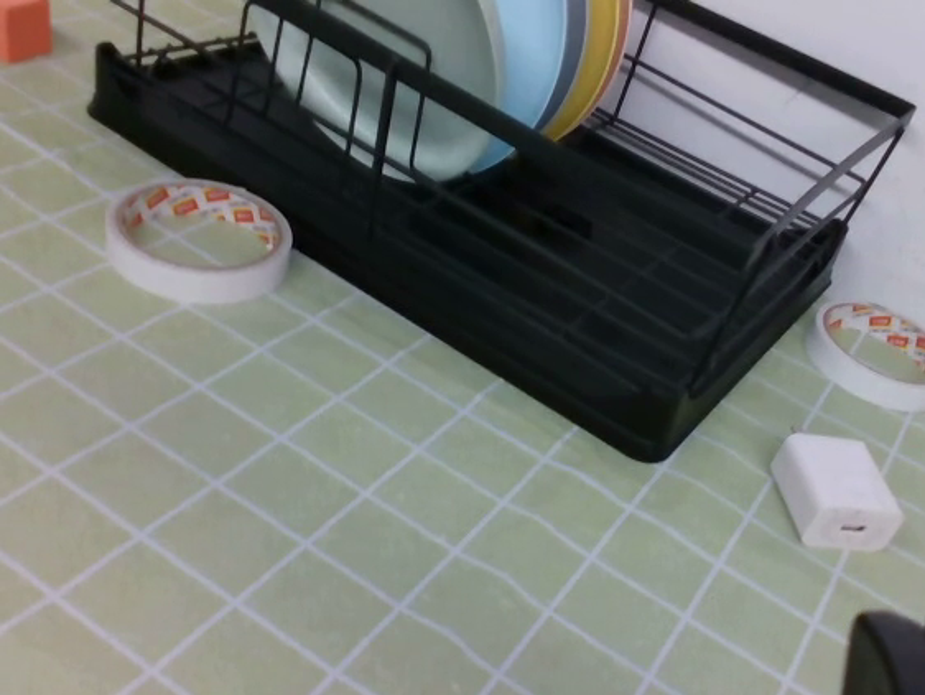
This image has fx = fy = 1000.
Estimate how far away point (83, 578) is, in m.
0.37
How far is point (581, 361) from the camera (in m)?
0.50
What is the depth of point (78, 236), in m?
0.51
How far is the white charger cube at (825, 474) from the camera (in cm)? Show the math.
Actual size ≈ 6.3 cm
Opposite edges: (805, 434), (863, 549)
Size in the image = √((863 - 805)² + (549 - 434)²) = 129 px
Distance from the camera = focal length × actual size / size in the image = 1000 × 6.3 / 129 = 48.8 cm
